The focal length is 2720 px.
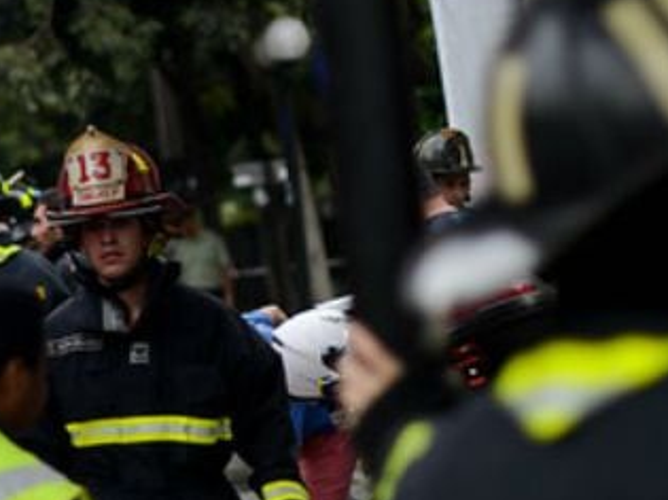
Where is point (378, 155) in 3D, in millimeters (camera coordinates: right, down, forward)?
(45, -96, 2777)

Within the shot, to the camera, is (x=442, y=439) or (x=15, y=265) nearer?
(x=442, y=439)

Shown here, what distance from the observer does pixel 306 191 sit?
28156 millimetres

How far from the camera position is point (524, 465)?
2.37 meters

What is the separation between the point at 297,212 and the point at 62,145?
711 cm

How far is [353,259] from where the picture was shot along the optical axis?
2.87 metres

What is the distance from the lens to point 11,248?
9.79 meters

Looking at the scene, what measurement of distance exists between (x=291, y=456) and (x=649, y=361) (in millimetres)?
4405

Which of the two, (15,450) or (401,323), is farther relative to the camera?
(15,450)

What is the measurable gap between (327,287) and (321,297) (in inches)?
63.2

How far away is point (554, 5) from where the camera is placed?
2377mm

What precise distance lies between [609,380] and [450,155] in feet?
22.7

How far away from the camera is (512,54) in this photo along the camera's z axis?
2386mm

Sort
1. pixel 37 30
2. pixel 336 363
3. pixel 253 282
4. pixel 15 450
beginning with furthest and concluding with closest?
pixel 253 282 > pixel 37 30 > pixel 336 363 > pixel 15 450

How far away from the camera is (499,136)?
7.89ft

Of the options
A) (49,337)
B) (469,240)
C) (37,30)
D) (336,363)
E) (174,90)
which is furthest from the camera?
(174,90)

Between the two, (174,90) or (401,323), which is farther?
(174,90)

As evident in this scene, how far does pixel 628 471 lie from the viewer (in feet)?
7.53

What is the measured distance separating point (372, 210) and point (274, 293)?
27.1 meters

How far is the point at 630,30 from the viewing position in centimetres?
230

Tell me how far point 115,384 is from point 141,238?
0.43 meters

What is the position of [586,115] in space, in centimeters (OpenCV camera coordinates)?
(21, -11, 229)

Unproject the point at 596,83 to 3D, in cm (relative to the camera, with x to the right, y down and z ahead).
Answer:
(22, -14, 229)
